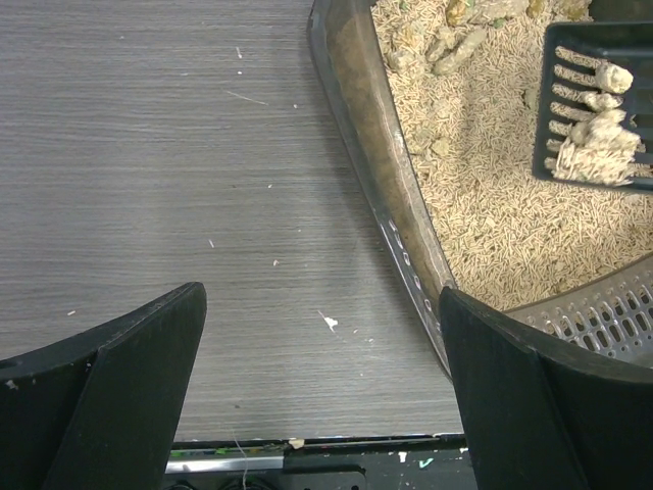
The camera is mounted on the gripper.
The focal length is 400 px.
sensor-to-pixel (481, 464) distance ... 108 millimetres
spatial distance pixel (524, 327) to pixel (353, 316) ... 248 millimetres
pixel (102, 17) distance from lens ... 337 millimetres
pixel (524, 327) camera distance ... 99 millimetres
distance pixel (268, 99) to pixel (481, 464) ... 313 millimetres
range to pixel (353, 316) ... 342 millimetres
measured depth of pixel (181, 297) ... 125 millimetres
